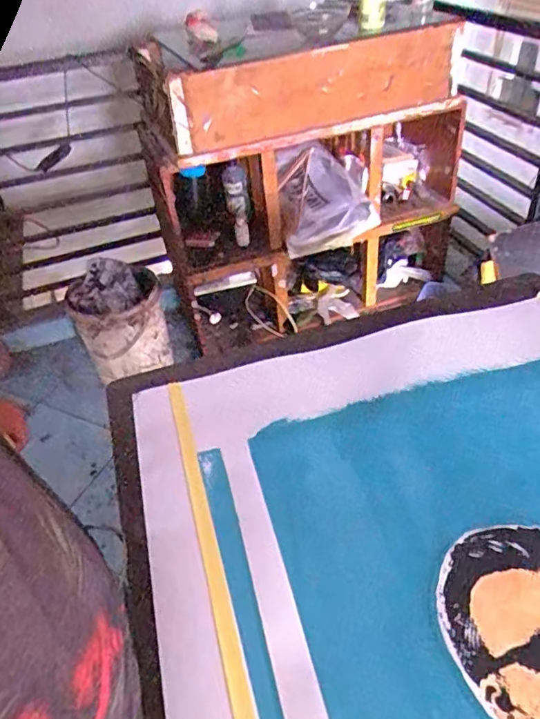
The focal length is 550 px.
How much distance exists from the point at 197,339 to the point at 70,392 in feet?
1.585

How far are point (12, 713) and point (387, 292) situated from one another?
6.652 feet

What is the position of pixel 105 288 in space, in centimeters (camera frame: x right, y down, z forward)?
(-52.6, -22.8, 175.4)

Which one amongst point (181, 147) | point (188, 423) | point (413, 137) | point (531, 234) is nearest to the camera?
point (188, 423)

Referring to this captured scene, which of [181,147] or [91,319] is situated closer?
[181,147]

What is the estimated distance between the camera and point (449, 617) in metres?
0.568

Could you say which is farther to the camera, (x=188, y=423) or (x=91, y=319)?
(x=91, y=319)

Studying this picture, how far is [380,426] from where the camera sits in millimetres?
776

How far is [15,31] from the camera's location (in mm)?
1738

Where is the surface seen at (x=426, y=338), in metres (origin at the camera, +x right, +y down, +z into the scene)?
(0.247, -0.033, 0.867)

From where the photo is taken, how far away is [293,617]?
1.902 ft

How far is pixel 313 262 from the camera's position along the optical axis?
209.3cm

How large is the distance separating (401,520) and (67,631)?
1.494ft

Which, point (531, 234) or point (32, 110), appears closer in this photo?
point (531, 234)

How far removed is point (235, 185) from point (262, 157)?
158 millimetres

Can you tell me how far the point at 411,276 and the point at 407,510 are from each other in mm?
1559

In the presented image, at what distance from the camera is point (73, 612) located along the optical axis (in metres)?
0.308

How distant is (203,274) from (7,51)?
3.096 feet

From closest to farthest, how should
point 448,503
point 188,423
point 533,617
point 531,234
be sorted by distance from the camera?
point 533,617 < point 448,503 < point 188,423 < point 531,234

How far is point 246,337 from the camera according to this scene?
2047 millimetres

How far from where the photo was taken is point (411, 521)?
658mm

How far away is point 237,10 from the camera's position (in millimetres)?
1833

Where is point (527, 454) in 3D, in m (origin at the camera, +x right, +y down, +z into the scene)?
(0.340, 0.125, 0.723)
